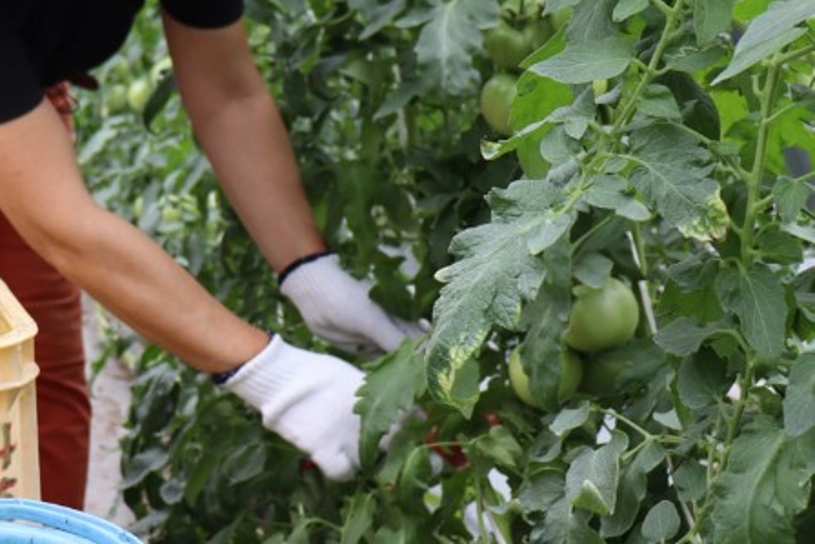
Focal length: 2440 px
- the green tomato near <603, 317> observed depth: 6.8 ft
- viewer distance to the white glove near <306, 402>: 7.5 ft
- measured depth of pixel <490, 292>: 5.3 ft
